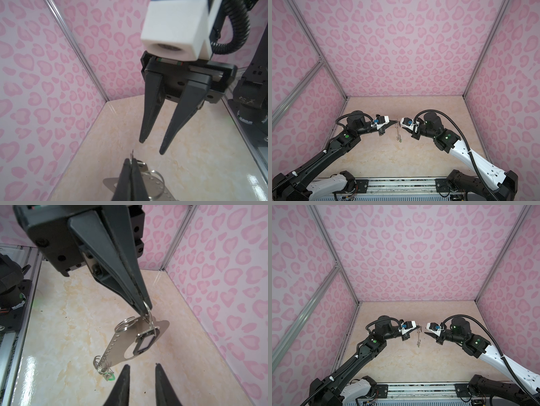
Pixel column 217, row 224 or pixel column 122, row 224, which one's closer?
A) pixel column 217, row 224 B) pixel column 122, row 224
B
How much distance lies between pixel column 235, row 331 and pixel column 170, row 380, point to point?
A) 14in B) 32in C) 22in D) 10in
A
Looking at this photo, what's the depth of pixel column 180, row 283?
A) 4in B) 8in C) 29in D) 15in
C
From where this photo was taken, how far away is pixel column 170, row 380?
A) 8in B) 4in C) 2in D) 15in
D
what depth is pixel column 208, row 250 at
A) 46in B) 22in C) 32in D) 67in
B
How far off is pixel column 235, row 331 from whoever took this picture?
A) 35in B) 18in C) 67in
B
